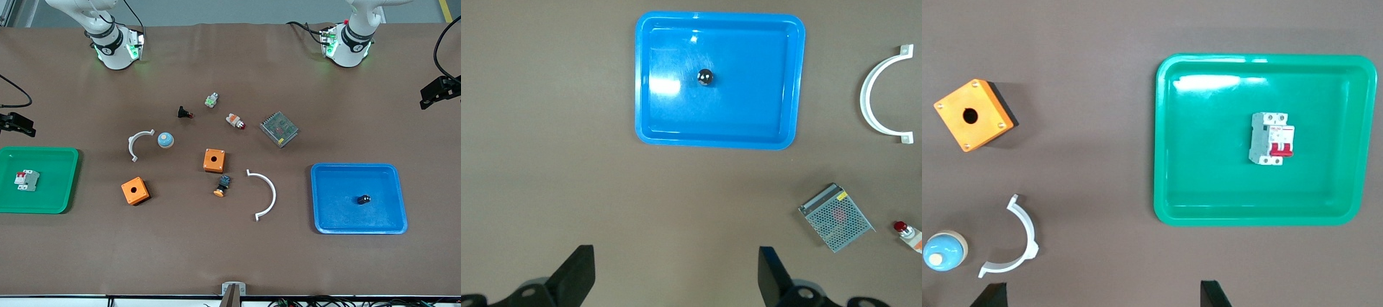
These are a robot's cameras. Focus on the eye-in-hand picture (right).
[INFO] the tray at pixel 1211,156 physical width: 337 mm
